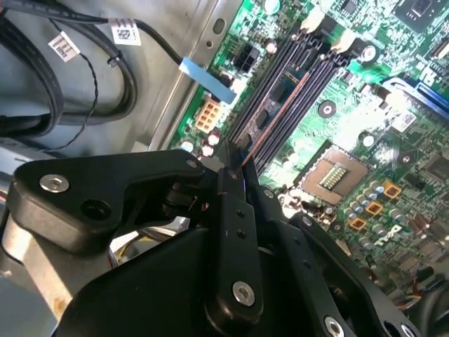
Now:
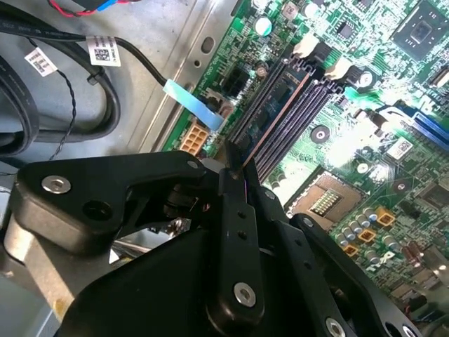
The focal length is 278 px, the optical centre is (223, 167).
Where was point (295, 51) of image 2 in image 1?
[302, 26]
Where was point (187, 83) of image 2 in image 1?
[200, 63]
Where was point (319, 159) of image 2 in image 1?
[326, 134]
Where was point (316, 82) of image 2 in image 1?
[322, 57]
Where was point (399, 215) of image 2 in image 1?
[405, 188]
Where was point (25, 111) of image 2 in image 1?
[52, 92]
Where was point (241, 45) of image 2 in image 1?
[251, 24]
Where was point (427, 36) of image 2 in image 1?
[427, 8]
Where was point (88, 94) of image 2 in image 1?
[108, 76]
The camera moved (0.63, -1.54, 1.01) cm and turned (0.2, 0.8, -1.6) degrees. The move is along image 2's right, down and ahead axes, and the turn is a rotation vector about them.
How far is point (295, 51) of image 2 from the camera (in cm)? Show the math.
Same point in image 1: (302, 26)
Lens distortion: small
With the camera's turn undone = (302, 26) rotated by (-0.2, -0.8, 1.6) degrees = (302, 30)
Parallax in y = 30 - 51 = -21 px
Pixels from centre = 30 - 167 = -137 px
Depth = (focal length * move down - pixels from centre * move ahead) / parallax = (278 * (-1.54) - (-137) * 1.01) / (-21) = (-428.12 - (-138.37)) / (-21) = -289.75 / (-21) = 13.8 cm
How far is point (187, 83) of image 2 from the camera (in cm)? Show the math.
Same point in image 1: (200, 63)
Lens distortion: small
With the camera's turn undone = (200, 63) rotated by (-0.2, -0.8, 1.6) degrees = (199, 63)
Parallax in y = 63 - 83 = -20 px
Pixels from centre = 63 - 167 = -104 px
Depth = (focal length * move down - pixels from centre * move ahead) / parallax = (278 * (-1.54) - (-104) * 1.01) / (-20) = (-428.12 - (-105.04)) / (-20) = -323.08 / (-20) = 16.2 cm
